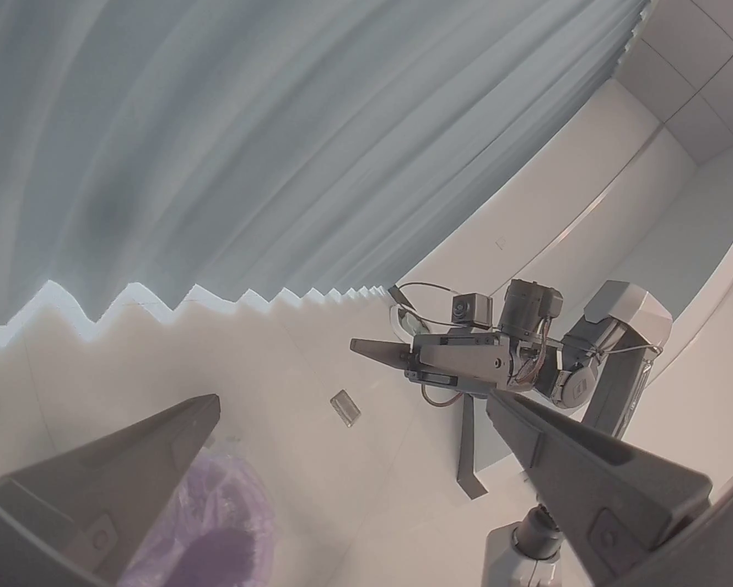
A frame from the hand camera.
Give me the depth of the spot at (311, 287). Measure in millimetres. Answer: Roughly 1246 mm
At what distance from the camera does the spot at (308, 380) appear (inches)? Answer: Roughly 38.0 in
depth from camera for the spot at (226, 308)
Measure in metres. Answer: Roughly 0.868 m
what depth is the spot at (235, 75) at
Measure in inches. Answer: Roughly 10.9 in
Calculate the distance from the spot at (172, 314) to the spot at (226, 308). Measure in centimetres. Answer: Roughly 20.2 cm
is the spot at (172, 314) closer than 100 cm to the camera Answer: Yes
